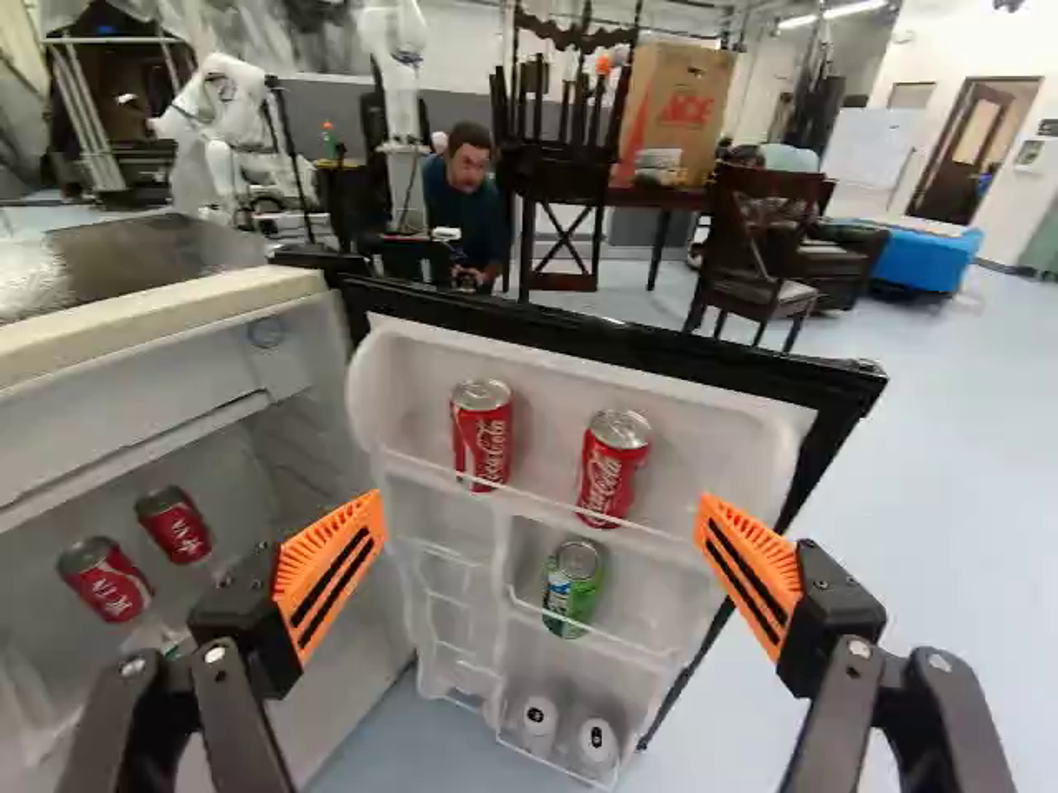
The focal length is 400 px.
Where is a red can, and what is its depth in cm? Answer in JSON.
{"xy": [483, 408], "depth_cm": 33.9}
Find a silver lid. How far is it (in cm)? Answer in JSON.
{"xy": [619, 428], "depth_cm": 32.1}
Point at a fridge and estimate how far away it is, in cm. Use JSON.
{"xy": [276, 392], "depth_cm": 47.6}
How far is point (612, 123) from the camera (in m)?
1.698
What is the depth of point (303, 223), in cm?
207.5
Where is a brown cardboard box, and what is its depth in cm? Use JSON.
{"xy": [678, 91], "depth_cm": 204.1}
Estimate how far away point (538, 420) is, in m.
0.374
